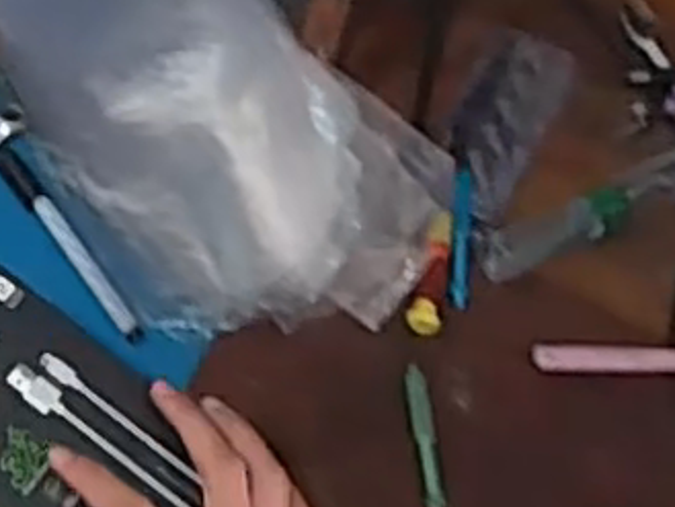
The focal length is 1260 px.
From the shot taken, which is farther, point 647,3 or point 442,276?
point 647,3

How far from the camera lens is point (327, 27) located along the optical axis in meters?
0.66

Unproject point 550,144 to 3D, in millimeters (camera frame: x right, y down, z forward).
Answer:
(123, -66, 789)

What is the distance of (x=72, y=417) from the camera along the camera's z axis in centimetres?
50.6

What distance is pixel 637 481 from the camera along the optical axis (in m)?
0.67

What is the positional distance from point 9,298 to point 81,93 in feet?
0.75

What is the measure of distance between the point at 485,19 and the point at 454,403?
278 millimetres

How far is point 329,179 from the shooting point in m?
0.67

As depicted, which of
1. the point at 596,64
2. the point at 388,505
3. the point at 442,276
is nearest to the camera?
the point at 388,505

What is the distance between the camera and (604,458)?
67.3 cm

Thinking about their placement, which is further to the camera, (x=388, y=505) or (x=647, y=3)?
(x=647, y=3)

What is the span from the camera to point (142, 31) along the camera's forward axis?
0.75 meters

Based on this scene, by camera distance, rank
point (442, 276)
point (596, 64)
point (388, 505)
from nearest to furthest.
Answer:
point (388, 505)
point (442, 276)
point (596, 64)

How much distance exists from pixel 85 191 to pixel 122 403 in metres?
0.20

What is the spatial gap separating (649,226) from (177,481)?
366 millimetres

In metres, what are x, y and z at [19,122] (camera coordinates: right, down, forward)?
(-0.180, -0.074, 0.698)

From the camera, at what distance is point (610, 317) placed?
2.345ft

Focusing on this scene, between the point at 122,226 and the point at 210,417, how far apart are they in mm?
179

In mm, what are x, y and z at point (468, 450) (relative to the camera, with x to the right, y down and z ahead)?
(60, 95, 649)

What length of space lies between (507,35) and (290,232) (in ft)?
0.77

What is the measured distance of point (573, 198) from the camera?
0.75 metres

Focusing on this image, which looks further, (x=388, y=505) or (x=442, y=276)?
(x=442, y=276)

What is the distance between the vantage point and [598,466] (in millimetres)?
671
